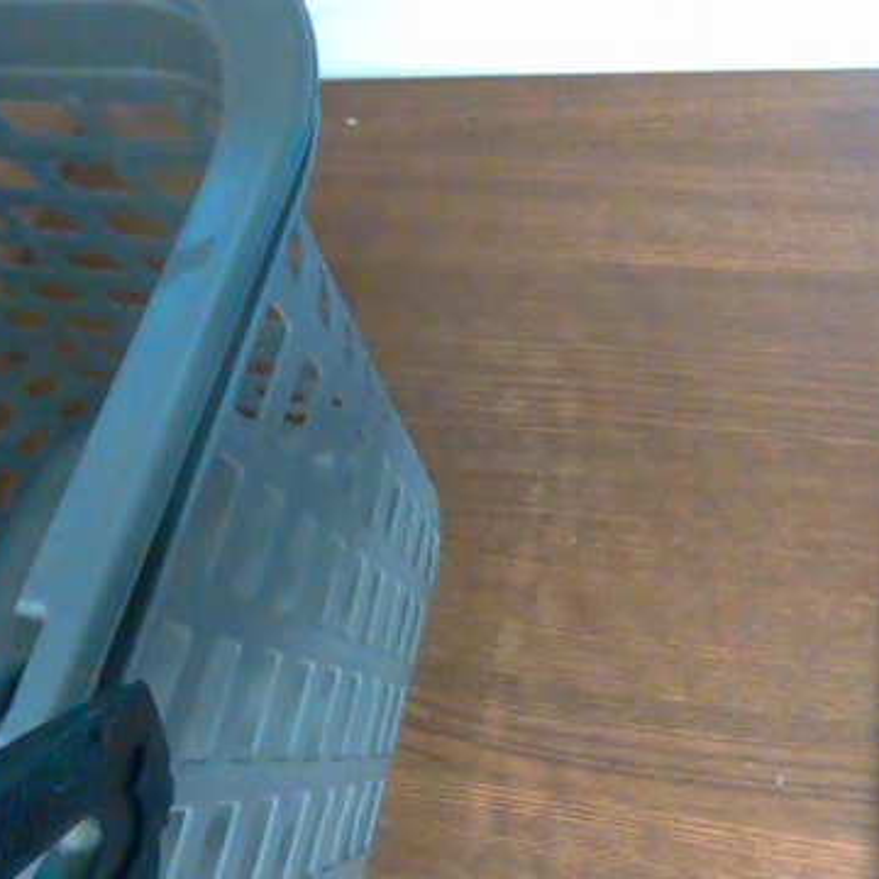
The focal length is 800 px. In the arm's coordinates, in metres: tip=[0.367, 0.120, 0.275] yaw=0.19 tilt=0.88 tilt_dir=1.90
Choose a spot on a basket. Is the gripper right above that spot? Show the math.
Basket: at (72, 367)
Going straight down, the gripper lands at: (663, 773)
Offset right in the image ≈ -0.290 m
Offset up in the image ≈ 0.188 m
Image right, in the arm's axes = (cos(yaw), sin(yaw)) = (cos(0.19), sin(0.19)) = (0.982, 0.189)
Image up, in the arm's axes = (-sin(yaw), cos(yaw)) = (-0.189, 0.982)
Move = offset right · image right + offset up · image up = -0.290 · (0.982, 0.189) + 0.188 · (-0.189, 0.982) = (-0.320, 0.130) m
New position = tip + move = (0.367, 0.120) + (-0.320, 0.130) = (0.047, 0.250) m
Distance to move = √((-0.320)² + 0.130²) = 0.345 m
Lined up (within 0.02 m)? 0.345 ≥ 0.02, so no
